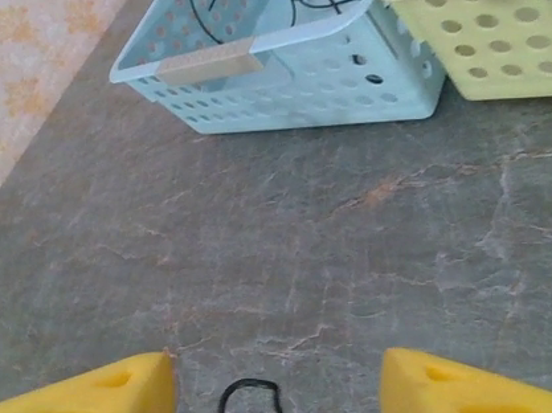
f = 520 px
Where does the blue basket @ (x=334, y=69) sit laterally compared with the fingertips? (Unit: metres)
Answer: Something like 0.029 m right.
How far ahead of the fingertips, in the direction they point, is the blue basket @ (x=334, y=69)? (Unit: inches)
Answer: Around 7.1 in forward.
